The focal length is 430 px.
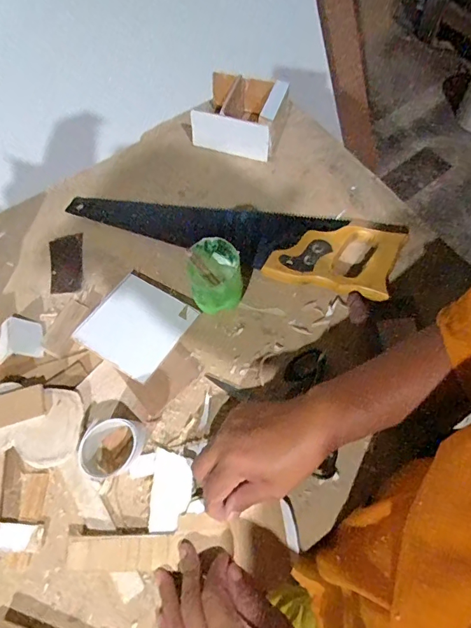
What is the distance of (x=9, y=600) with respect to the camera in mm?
375

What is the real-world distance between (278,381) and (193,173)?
31.6 cm

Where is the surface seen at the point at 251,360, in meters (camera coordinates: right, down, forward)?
(0.017, 0.049, 0.459)

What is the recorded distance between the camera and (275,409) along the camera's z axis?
0.365 m

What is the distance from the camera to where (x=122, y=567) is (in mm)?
374

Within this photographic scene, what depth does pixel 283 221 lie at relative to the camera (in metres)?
0.521

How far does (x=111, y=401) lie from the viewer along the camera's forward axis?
44.0cm

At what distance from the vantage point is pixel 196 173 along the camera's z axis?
0.590 m

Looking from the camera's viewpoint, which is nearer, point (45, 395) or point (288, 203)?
point (45, 395)

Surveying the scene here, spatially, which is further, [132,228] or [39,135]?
[39,135]

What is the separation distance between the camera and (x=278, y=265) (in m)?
0.484

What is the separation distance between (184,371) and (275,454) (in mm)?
145

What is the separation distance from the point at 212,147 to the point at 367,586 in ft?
1.736

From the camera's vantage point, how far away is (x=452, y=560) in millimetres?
239

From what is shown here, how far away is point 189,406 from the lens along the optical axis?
1.445ft

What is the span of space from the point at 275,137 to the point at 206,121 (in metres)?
0.092

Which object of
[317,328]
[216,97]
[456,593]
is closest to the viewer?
[456,593]

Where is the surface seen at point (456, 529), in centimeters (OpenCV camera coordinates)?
(12.6, 12.3, 24.5)

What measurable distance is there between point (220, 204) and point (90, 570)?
0.430 meters

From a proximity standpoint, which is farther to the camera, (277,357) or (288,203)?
(288,203)

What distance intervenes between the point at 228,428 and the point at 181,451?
80 mm

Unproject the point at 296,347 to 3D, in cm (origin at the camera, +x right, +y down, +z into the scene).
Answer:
(6.6, 3.6, 46.5)

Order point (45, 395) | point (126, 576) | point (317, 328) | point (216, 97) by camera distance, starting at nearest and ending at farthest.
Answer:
point (126, 576) → point (45, 395) → point (317, 328) → point (216, 97)
